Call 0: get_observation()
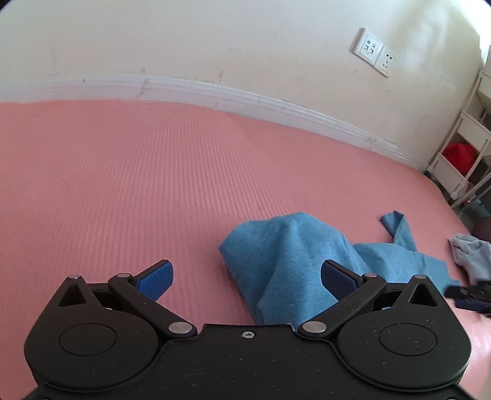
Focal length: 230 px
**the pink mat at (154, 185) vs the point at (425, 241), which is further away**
the point at (425, 241)

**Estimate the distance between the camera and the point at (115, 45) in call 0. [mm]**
326 millimeters

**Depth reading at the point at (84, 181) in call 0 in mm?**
228 millimeters

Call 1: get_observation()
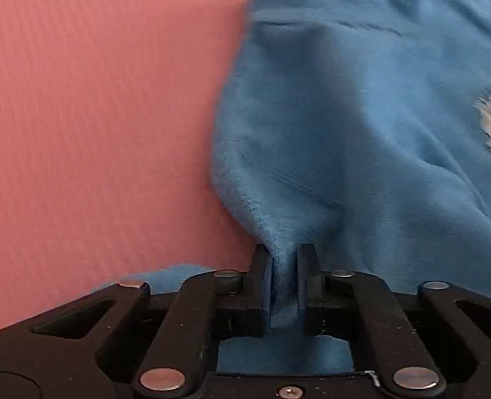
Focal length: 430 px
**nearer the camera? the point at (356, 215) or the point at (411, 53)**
the point at (356, 215)

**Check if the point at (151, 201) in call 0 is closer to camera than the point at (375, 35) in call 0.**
yes

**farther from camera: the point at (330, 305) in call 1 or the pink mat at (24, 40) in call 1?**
the pink mat at (24, 40) in call 1

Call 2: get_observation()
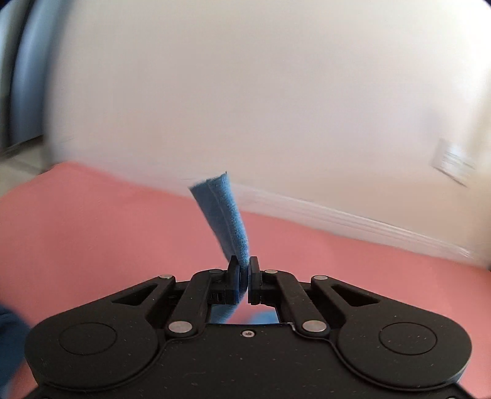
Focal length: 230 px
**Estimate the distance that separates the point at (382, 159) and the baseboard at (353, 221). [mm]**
184 millimeters

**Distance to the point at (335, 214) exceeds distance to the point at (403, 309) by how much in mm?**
510 millimeters

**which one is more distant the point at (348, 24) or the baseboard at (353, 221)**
the baseboard at (353, 221)

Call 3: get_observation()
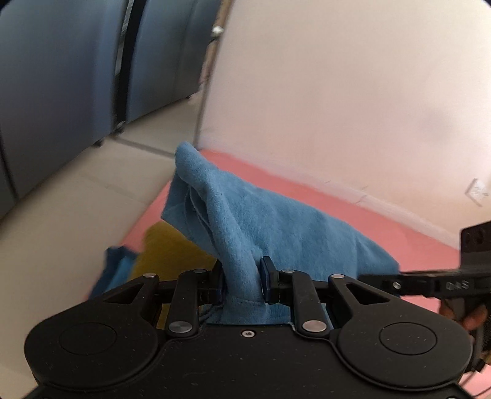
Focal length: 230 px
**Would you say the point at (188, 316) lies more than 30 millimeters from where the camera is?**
yes

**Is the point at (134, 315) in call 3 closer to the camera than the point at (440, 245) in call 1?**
yes

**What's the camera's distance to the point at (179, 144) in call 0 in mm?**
346 millimeters

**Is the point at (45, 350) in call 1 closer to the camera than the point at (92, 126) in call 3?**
yes

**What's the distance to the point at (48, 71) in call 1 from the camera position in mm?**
179 millimeters

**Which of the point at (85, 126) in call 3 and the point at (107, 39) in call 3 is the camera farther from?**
the point at (85, 126) in call 3

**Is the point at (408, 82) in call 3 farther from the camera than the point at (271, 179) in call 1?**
yes

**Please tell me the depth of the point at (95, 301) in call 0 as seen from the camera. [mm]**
66 millimeters

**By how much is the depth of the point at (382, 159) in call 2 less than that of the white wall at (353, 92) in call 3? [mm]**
125 millimeters

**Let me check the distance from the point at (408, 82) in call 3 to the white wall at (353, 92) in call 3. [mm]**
236 millimeters

